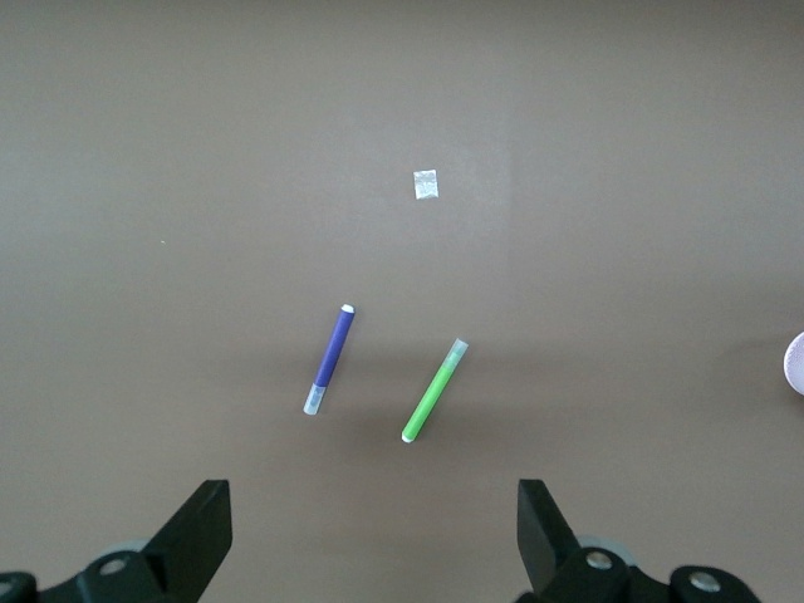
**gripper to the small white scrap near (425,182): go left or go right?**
Right.

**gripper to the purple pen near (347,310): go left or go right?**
Left.

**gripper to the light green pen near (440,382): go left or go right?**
Right.

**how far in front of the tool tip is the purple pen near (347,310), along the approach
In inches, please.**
About 15.0 in.

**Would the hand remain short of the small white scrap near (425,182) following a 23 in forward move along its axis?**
Nope.

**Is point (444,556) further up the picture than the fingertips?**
Nope.

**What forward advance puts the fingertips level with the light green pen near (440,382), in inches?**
About 14.7 in.

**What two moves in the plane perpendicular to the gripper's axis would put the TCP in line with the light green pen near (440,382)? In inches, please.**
1.9 in right, then 2.1 in down.

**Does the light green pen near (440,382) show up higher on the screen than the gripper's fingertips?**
Yep.

